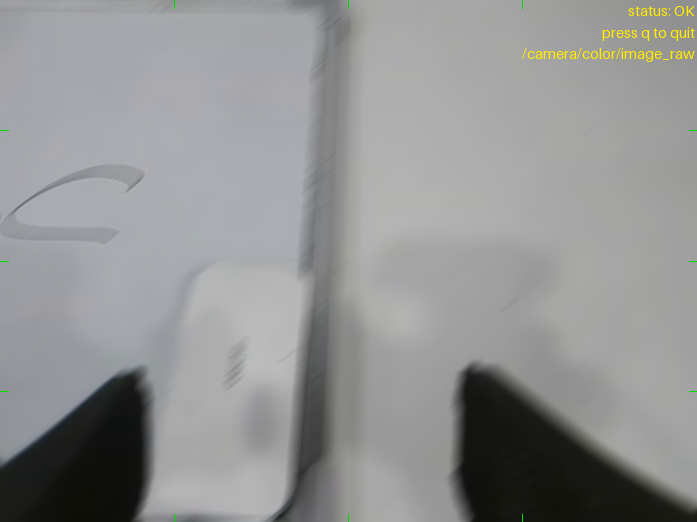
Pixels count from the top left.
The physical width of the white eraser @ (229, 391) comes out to six centimetres.
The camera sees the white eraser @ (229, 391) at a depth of twenty-eight centimetres.
